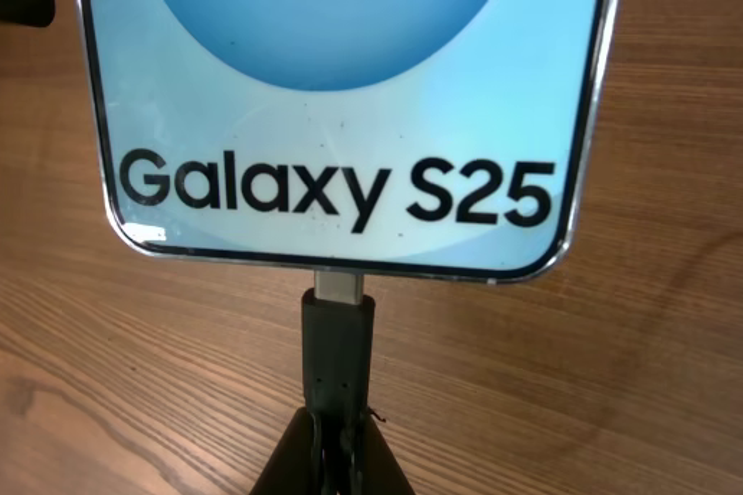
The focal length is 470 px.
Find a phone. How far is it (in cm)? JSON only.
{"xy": [349, 135], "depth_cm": 6.4}
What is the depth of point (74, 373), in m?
0.485
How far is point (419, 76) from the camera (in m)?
0.060
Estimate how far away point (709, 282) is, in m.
0.277
